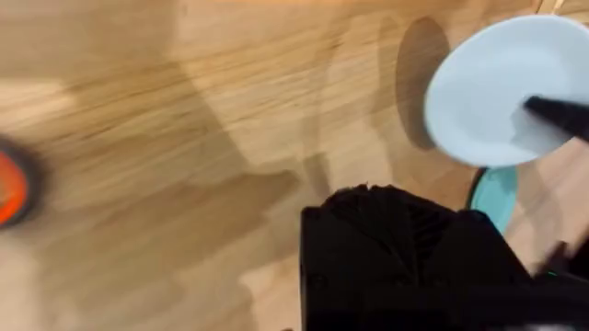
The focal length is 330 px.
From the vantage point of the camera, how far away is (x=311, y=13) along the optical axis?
0.665 ft

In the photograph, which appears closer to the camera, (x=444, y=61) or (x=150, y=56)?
(x=150, y=56)

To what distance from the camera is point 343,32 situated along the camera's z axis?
0.22m

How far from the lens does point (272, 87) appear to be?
20.0 cm

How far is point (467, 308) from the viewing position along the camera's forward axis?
0.345 feet

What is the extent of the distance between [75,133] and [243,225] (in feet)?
0.34

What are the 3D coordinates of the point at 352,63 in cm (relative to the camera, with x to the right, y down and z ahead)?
(4.3, -7.3, 23.4)

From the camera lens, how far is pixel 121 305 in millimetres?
181

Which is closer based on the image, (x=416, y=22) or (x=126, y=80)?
(x=126, y=80)

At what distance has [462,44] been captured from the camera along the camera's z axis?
235 millimetres

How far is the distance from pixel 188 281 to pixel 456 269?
146 millimetres

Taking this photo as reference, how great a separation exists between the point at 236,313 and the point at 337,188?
4.45 inches

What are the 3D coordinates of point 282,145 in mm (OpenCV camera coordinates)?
(-6, -15, 215)

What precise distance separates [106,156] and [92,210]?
2.7 cm

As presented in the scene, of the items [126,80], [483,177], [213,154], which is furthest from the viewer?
[483,177]

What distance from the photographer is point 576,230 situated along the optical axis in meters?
0.69

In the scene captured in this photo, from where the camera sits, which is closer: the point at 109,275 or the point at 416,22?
the point at 109,275

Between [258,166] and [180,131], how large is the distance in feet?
0.17

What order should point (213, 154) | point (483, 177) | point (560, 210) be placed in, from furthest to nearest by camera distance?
point (560, 210) → point (483, 177) → point (213, 154)

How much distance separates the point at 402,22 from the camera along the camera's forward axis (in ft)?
0.83

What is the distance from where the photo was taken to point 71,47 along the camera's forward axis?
0.14m

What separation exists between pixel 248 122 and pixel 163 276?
0.328 ft

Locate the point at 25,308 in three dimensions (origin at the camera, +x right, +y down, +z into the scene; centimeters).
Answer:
(-12.3, 6.5, 15.5)
